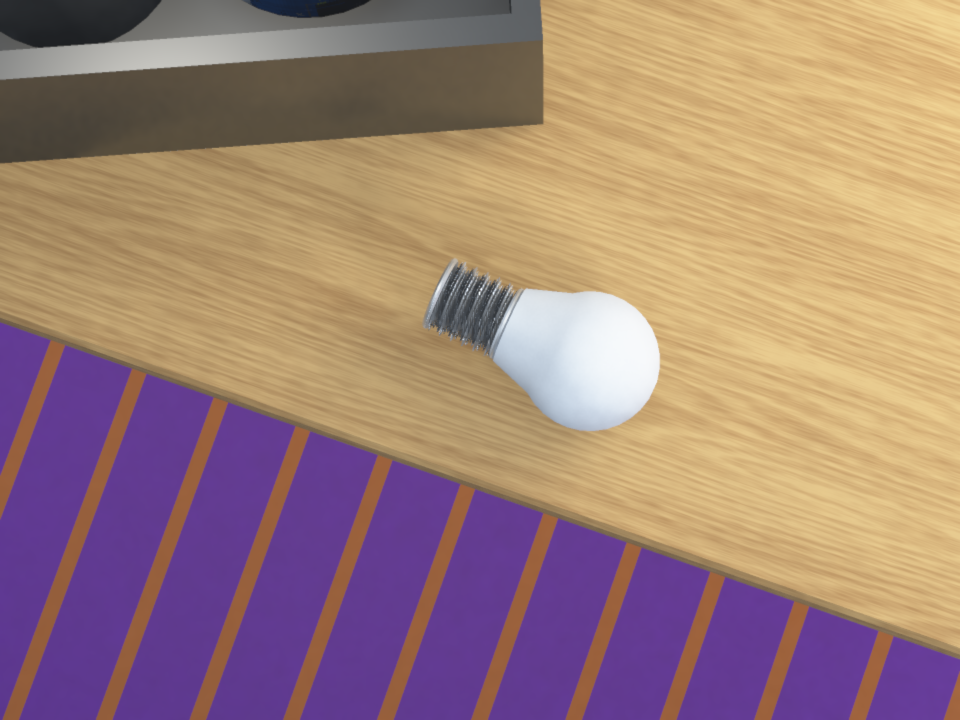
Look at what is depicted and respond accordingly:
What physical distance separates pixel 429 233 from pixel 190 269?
0.081 m

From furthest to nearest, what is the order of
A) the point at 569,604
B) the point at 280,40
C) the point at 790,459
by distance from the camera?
the point at 569,604, the point at 790,459, the point at 280,40

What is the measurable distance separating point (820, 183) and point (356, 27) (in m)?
0.192

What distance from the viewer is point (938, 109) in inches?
35.46

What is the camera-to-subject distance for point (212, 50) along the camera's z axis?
78.6cm

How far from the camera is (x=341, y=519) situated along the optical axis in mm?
1698

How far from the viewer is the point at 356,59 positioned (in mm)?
792

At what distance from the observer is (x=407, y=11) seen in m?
0.906

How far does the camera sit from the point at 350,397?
89.4 cm

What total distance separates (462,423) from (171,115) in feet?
0.464

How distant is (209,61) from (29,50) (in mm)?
53

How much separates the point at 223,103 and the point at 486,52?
0.094 meters

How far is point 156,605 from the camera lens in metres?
1.694

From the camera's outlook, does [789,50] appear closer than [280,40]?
No

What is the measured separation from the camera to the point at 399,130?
89.7 centimetres

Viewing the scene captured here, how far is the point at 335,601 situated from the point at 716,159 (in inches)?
33.01

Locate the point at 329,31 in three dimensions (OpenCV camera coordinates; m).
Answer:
(-0.044, -0.096, 0.786)

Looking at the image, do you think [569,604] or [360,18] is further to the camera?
[569,604]

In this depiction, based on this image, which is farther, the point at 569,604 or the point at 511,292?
the point at 569,604

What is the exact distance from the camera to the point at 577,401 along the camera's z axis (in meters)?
0.853

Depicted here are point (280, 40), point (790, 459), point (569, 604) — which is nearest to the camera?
point (280, 40)

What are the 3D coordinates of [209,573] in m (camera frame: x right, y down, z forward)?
(-0.171, 0.135, 1.696)

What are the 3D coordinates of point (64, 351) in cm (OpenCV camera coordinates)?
(-26.6, -0.5, 171.5)
